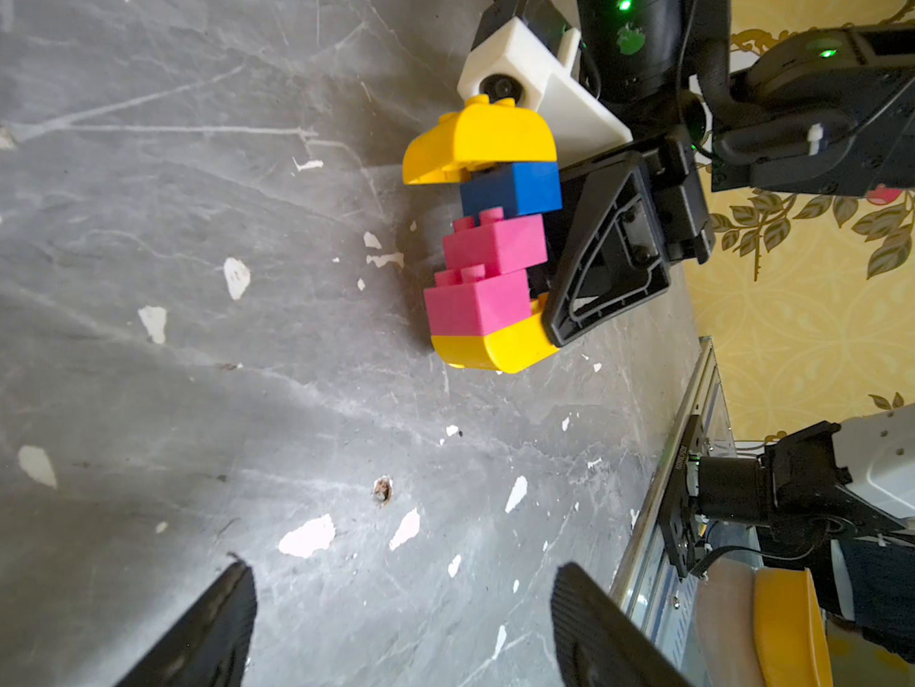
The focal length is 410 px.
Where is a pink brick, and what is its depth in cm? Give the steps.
Location: (469, 309)
Edges: (428, 317), (528, 297)
Span in pixels = √((528 − 428)² + (317 − 297)²) = 102 px
Physical span ≈ 4.2 cm
Distance from the camera = focal length × physical span / span in pixels = 410 × 4.2 / 102 = 16.9 cm
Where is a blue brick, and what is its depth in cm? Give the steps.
Location: (522, 187)
Edges: (461, 196), (559, 185)
Span in pixels = √((559 − 461)² + (196 − 185)²) = 99 px
Physical span ≈ 4.0 cm
Distance from the camera = focal length × physical span / span in pixels = 410 × 4.0 / 99 = 16.6 cm
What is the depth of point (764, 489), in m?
0.396
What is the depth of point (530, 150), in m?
0.159
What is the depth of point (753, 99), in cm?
19.8
